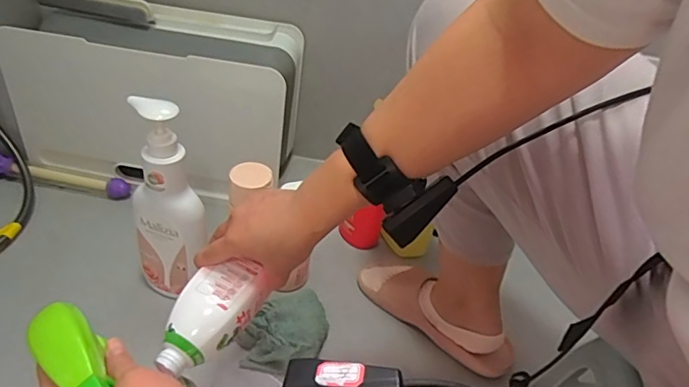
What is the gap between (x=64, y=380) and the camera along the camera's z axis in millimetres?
272

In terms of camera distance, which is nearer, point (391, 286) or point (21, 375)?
point (21, 375)

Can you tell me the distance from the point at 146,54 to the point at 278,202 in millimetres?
454

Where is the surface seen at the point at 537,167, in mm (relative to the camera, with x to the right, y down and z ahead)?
(172, -22, 470)

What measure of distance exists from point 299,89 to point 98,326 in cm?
56.1

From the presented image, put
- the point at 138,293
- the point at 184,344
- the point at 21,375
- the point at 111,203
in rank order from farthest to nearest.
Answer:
the point at 111,203 > the point at 138,293 > the point at 21,375 > the point at 184,344

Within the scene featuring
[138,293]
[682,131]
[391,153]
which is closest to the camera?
[682,131]

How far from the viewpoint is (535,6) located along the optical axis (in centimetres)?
33.0

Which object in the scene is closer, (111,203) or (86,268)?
(86,268)

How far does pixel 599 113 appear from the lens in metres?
0.441

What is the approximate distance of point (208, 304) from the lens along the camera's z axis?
18.04 inches

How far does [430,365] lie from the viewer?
2.357 feet

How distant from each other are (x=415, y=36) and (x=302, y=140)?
0.515m

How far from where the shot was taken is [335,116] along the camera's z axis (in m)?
1.044

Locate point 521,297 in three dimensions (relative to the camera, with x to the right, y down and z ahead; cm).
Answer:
(25.2, 15.0, 74.0)

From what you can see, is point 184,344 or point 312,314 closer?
point 184,344

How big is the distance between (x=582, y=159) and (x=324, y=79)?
630 millimetres

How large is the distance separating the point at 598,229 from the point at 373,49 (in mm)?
658

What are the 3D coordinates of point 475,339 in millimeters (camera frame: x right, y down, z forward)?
(179, 203, 700)

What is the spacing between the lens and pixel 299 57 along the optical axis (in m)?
0.939

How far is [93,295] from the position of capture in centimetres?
73.5

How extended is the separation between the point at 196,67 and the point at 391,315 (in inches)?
19.27

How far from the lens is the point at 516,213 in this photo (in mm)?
493
